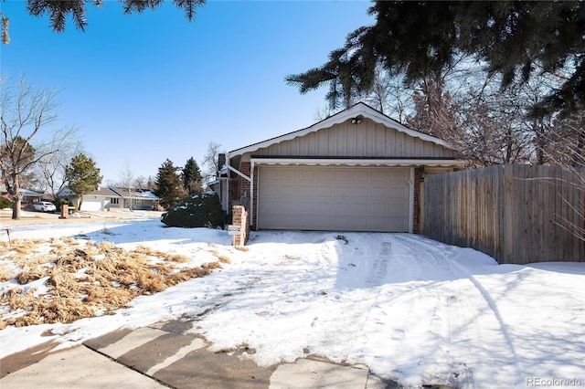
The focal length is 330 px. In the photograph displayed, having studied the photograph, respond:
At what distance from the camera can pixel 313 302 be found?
421cm

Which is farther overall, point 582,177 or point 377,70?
point 582,177

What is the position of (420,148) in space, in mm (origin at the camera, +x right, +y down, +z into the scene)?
(4256, -1530, 10883)

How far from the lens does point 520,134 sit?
10.5 metres

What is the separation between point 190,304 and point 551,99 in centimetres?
530

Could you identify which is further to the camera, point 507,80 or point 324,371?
point 507,80

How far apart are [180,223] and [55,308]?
7031mm

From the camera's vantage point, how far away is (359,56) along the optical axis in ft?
10.9

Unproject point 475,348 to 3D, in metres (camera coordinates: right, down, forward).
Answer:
(1.62, 1.36, 2.91)

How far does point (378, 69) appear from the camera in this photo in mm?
3504

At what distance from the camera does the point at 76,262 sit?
5215 mm

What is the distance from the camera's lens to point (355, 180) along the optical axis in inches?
438

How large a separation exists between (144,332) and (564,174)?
7.03 meters

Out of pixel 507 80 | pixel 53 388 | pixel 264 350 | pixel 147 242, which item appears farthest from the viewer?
pixel 147 242

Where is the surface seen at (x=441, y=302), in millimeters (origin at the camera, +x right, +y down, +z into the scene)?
(1854, 1344, 4074)

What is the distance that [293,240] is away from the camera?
9.30 m

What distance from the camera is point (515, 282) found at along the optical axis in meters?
4.58

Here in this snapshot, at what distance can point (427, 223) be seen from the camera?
1001cm

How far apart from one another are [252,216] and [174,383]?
8604 mm

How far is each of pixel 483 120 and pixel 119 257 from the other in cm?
1088

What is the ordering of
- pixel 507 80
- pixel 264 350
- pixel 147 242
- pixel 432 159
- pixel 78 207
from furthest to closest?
pixel 78 207
pixel 432 159
pixel 147 242
pixel 507 80
pixel 264 350

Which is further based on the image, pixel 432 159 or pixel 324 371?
pixel 432 159

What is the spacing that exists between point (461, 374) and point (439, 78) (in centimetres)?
299
